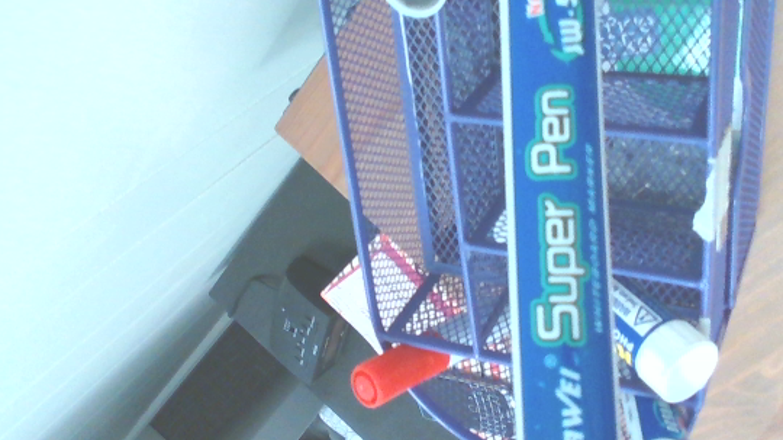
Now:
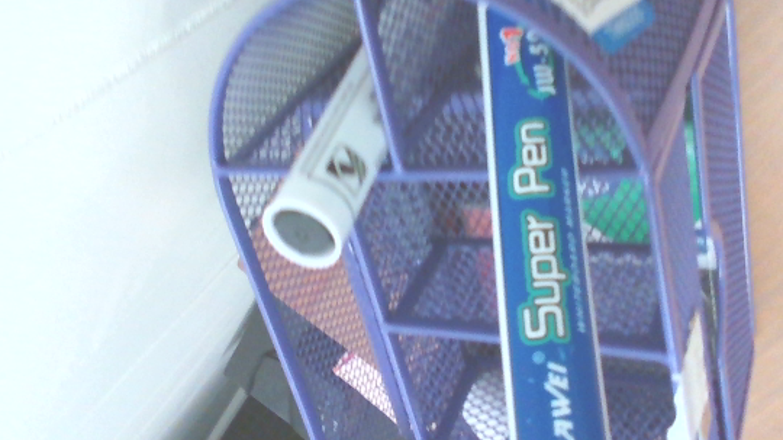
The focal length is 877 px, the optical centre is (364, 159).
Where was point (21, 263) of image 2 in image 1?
[120, 45]
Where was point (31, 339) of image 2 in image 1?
[100, 141]
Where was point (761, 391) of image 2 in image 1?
[753, 273]
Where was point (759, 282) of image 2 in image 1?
[767, 164]
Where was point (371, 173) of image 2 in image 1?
out of view
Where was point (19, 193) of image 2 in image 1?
out of view
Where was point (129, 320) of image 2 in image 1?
[165, 174]
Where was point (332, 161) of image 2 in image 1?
out of view
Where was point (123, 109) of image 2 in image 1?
out of view
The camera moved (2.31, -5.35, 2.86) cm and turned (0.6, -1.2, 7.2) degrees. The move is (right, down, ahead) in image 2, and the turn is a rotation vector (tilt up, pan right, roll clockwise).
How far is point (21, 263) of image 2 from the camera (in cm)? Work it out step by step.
In image 1: (120, 45)
Lens distortion: small
Without the rotation = (120, 45) rotated by (-0.6, 1.2, -7.2) degrees = (128, 85)
Parallax in y = 85 - 263 = -178 px
Pixels from centre = 85 - 159 = -74 px
Depth = (focal length * move down - pixels from centre * move ahead) / parallax = (877 * (-5.35) - (-74) * 2.86) / (-178) = (-4691.95 - (-211.64)) / (-178) = -4480.31 / (-178) = 25.2 cm
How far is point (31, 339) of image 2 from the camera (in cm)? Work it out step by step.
In image 1: (100, 141)
Lens distortion: small
Without the rotation = (100, 141) rotated by (-0.6, 1.2, -7.2) degrees = (120, 182)
Parallax in y = 182 - 339 = -157 px
Pixels from centre = 182 - 159 = 23 px
Depth = (focal length * move down - pixels from centre * move ahead) / parallax = (877 * (-5.35) - 23 * 2.86) / (-157) = (-4691.95 - 65.78) / (-157) = -4757.73 / (-157) = 30.3 cm
